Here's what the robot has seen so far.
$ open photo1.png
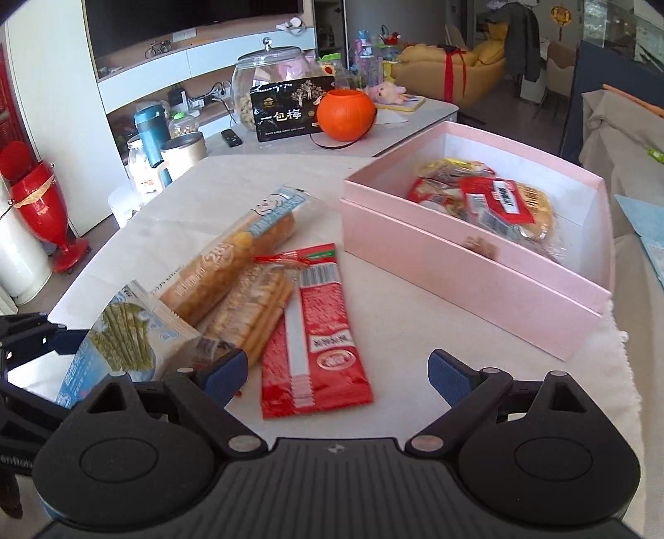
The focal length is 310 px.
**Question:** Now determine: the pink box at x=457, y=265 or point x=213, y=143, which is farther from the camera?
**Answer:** point x=213, y=143

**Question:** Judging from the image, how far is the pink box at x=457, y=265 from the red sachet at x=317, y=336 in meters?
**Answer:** 0.102

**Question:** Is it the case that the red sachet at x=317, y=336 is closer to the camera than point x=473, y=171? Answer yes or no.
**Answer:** Yes.

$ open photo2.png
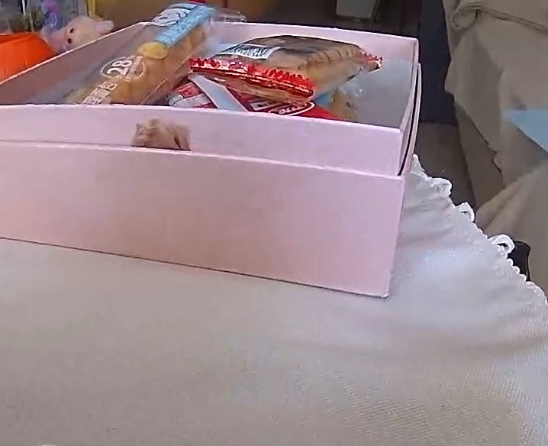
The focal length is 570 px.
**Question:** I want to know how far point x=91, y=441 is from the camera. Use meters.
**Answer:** 0.150

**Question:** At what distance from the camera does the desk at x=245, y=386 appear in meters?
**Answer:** 0.172

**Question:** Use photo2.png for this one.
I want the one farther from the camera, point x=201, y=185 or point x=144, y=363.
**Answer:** point x=201, y=185

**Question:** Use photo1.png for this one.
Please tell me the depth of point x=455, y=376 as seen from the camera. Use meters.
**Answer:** 0.105

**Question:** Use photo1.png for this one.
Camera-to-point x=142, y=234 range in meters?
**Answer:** 0.313

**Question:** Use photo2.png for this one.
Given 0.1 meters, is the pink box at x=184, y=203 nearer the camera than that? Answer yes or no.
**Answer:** No.

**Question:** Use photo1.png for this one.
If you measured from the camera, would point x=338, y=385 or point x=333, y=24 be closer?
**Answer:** point x=338, y=385

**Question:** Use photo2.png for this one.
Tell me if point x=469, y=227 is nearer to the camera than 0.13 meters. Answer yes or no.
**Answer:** No.

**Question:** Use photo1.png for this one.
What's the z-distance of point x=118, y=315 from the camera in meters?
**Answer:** 0.174

